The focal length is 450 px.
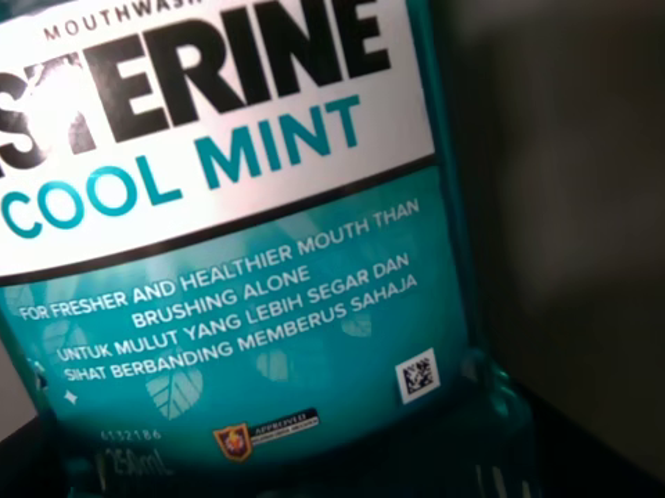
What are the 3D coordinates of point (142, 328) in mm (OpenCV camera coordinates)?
(-27, 11, 62)

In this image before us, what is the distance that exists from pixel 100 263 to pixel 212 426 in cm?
2.8

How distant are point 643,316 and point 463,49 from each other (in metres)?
0.089

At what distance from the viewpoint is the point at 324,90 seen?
60 mm

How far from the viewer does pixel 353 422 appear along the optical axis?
68mm

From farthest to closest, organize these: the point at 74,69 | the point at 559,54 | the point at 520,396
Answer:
the point at 559,54 > the point at 520,396 > the point at 74,69

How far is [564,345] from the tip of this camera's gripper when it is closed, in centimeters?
8.2

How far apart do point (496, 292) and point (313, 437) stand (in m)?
0.077

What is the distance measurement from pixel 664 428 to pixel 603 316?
45 mm

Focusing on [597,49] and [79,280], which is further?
[597,49]

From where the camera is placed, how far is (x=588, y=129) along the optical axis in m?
0.114

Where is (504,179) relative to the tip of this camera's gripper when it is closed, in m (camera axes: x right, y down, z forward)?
(0.050, -0.052, 0.021)

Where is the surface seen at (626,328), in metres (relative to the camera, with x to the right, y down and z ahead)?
(0.082, 0.022, 0.131)

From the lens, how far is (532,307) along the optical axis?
12.7 centimetres

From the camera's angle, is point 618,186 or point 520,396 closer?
point 520,396

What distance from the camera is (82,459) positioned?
0.068 metres

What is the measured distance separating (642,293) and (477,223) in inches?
2.04

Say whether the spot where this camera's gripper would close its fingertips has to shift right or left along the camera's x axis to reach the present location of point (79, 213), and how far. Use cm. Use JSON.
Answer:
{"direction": "left", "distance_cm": 2.6}

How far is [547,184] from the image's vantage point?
11.7cm

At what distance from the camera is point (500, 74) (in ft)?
0.357

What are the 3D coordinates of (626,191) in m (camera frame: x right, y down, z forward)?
(0.075, -0.015, 0.119)

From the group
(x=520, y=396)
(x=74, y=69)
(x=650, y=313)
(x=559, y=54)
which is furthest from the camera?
(x=650, y=313)

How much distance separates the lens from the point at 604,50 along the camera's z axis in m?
0.109

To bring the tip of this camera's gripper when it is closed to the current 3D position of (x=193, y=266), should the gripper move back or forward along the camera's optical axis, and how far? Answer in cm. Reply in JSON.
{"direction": "back", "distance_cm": 3.5}

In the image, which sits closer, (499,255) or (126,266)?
(126,266)

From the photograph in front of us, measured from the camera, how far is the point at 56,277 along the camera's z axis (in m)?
0.060

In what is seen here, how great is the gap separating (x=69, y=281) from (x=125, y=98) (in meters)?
0.026
